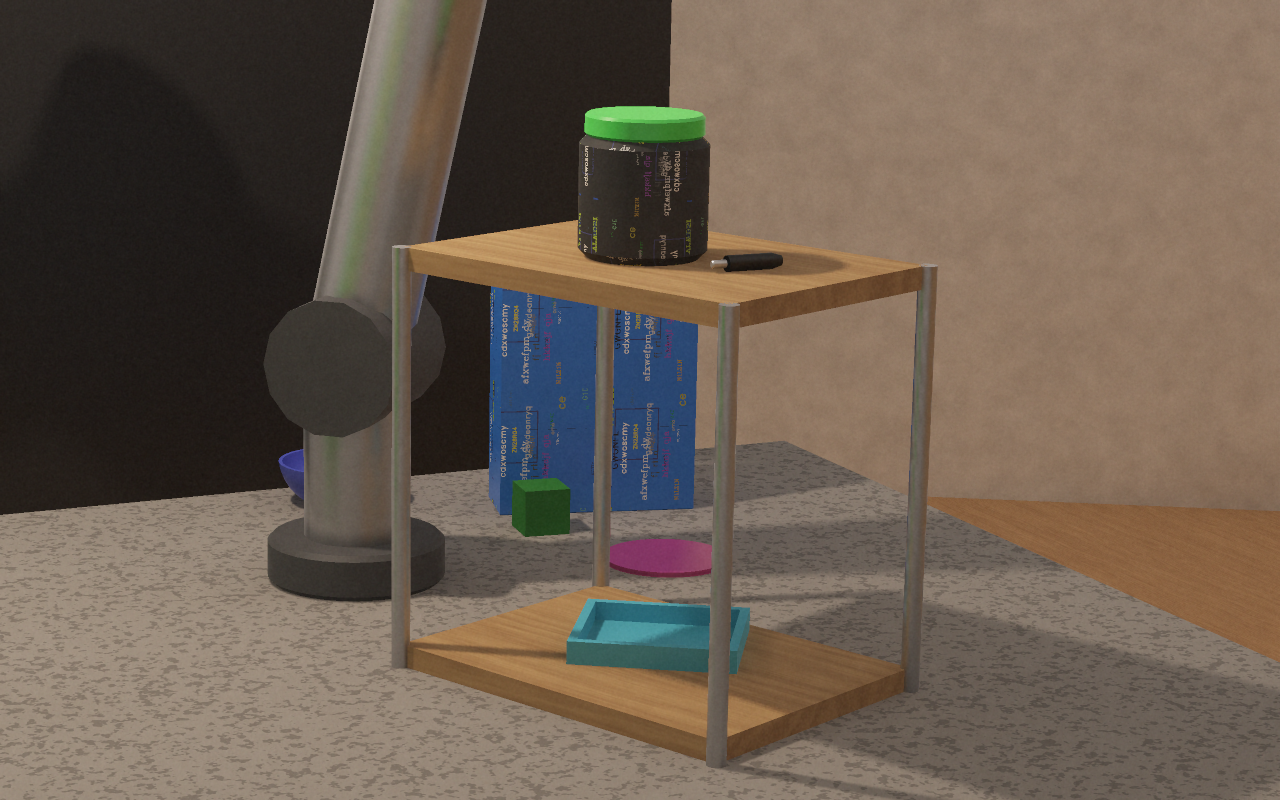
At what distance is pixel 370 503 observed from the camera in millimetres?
2087

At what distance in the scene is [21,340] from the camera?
2559 millimetres

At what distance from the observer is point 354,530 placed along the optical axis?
2090 mm

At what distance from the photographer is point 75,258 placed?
2565 millimetres

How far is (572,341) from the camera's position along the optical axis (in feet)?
7.568

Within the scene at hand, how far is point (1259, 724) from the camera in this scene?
6.056 feet

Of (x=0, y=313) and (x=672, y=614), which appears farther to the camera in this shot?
(x=0, y=313)

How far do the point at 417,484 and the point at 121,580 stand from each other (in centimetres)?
37.2

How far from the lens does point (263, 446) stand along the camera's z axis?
8.810 feet

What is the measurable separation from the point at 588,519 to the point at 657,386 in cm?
12.6

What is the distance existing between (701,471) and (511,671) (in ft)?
2.121

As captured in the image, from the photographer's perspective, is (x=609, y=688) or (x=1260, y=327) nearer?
(x=609, y=688)

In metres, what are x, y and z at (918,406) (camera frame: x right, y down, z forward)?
(0.185, 0.004, 1.852)

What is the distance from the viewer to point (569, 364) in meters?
2.311

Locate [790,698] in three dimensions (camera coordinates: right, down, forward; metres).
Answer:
(0.099, 0.196, 1.828)

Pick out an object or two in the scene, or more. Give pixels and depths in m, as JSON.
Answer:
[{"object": "plug", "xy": [748, 262], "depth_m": 1.795}, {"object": "block", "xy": [540, 507], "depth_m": 2.261}]

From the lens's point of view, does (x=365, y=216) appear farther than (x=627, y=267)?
Yes

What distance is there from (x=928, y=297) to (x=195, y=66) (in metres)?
0.986
